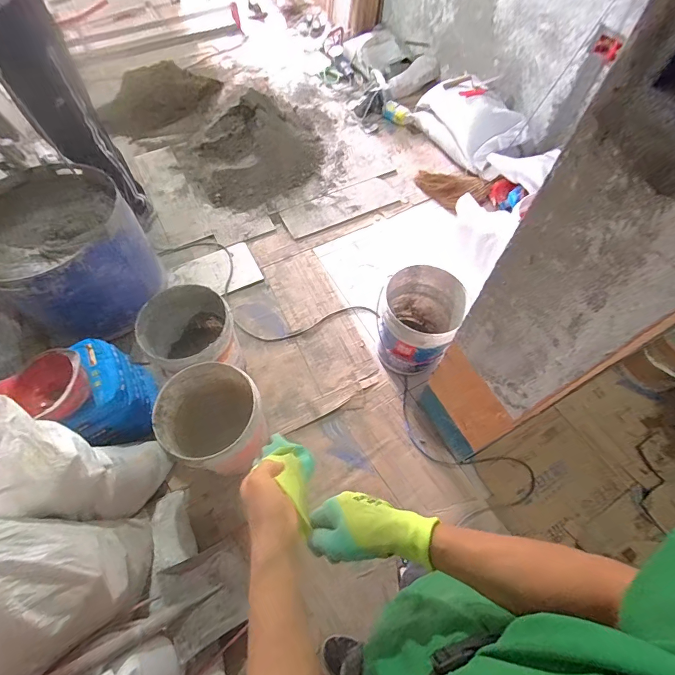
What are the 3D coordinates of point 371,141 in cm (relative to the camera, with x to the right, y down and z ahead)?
(19.2, -111.1, 213.5)

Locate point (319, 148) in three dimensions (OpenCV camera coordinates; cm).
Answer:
(-9.6, -103.5, 206.2)

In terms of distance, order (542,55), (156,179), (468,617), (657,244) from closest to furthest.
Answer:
1. (468,617)
2. (657,244)
3. (542,55)
4. (156,179)

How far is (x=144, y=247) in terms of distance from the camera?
1.511 m

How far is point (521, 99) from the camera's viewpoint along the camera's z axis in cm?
191.0

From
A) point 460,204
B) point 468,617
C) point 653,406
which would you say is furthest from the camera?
point 653,406

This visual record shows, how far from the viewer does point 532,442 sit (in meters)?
1.340

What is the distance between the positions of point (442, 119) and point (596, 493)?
1808 millimetres

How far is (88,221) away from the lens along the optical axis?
4.494 ft

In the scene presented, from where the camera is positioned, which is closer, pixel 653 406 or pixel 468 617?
pixel 468 617

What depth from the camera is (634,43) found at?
1.376ft

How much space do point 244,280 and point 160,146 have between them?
98.9 centimetres

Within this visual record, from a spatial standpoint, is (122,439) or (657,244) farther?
(122,439)

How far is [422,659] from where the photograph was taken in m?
0.389

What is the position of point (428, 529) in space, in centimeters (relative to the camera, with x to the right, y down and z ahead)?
(10.1, 21.3, 41.6)

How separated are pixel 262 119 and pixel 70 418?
1607 millimetres

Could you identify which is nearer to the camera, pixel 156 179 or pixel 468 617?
pixel 468 617

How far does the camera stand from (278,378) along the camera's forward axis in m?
1.507

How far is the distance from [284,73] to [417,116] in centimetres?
89.2

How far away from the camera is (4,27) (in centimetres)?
113.0

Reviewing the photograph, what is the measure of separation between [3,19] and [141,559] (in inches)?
63.73

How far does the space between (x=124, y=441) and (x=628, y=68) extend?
1.482 metres

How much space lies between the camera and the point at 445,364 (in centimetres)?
112.3
